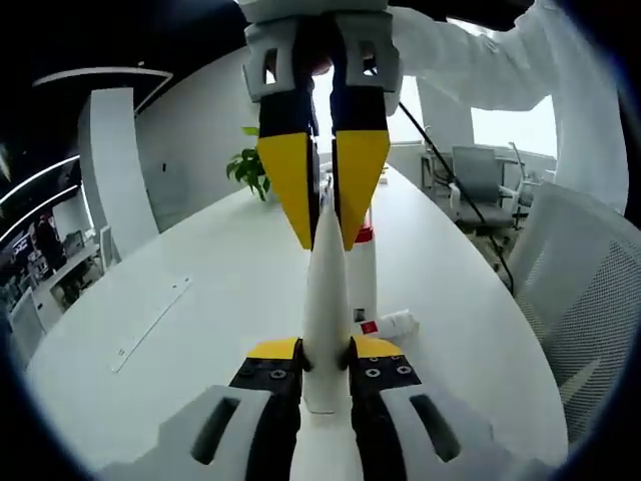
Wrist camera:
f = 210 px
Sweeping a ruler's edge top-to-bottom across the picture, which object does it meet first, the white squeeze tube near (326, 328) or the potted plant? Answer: the potted plant
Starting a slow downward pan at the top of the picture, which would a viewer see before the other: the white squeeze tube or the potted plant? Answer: the potted plant
